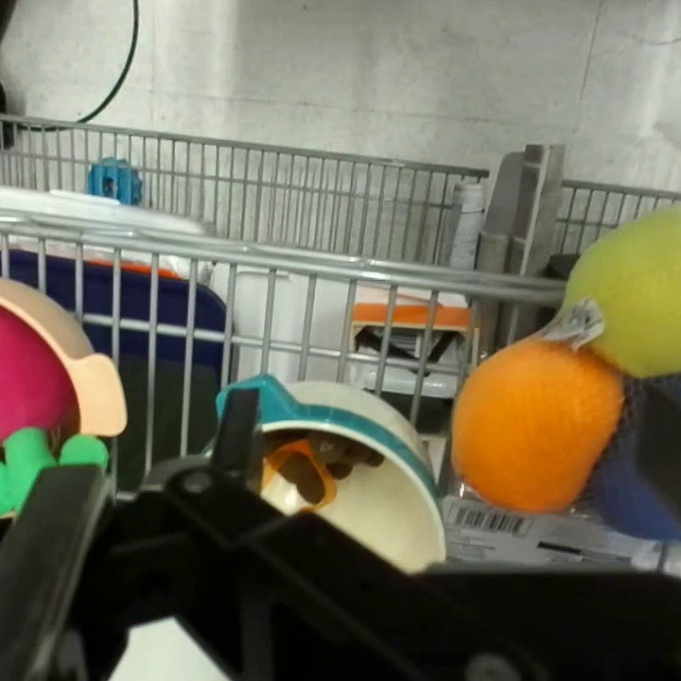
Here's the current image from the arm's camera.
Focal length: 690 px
Judging by the image, how wide do you think the sponge at (538,403) is? -> 6.4 cm
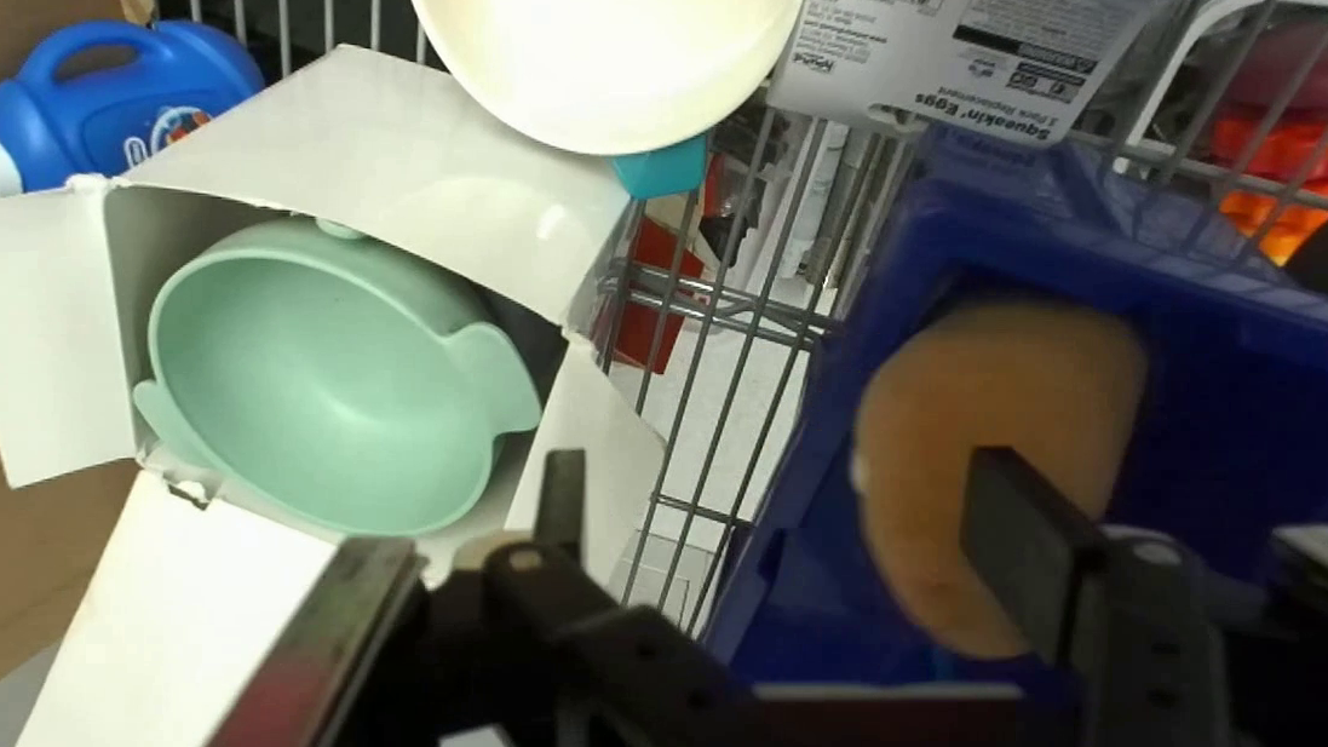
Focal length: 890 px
Judging by the image, how wide do you think the green bowl is? -> 11.5 cm
